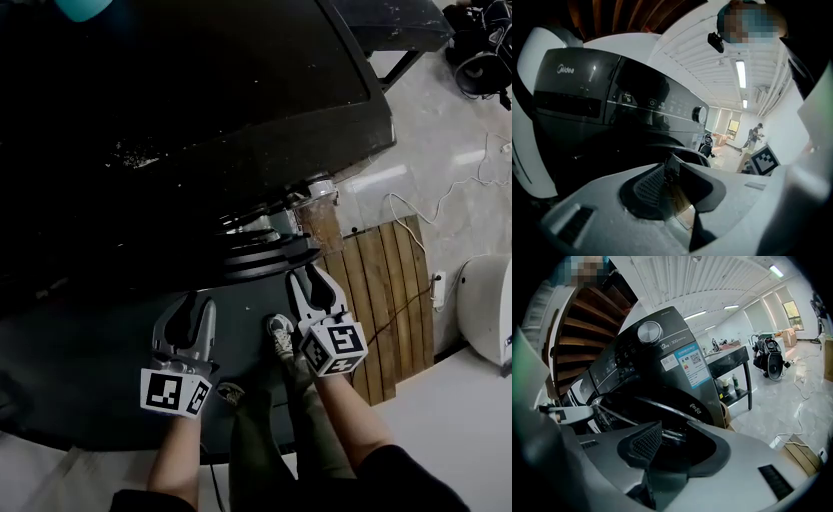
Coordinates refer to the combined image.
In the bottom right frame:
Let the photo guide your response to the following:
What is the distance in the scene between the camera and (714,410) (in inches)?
9.21

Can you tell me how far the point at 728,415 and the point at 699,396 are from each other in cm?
47.4

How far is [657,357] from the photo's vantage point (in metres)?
0.187

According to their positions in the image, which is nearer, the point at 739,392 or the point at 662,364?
the point at 662,364

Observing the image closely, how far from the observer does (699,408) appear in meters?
0.230

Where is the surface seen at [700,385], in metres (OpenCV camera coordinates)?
(0.077, 0.003, 0.208)

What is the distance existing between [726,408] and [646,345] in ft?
2.060

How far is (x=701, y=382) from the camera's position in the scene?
206mm

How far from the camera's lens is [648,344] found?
0.172m

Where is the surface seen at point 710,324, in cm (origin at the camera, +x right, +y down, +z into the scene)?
(277.2, -449.2, 443.4)

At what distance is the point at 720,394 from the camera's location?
863 millimetres

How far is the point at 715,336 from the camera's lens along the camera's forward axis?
4800 mm

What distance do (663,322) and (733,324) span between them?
726.6 centimetres

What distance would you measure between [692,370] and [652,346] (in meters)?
0.123

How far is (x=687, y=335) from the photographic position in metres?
0.180

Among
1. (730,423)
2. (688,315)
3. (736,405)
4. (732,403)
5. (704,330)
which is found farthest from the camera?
(704,330)

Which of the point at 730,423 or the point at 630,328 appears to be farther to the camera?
the point at 730,423
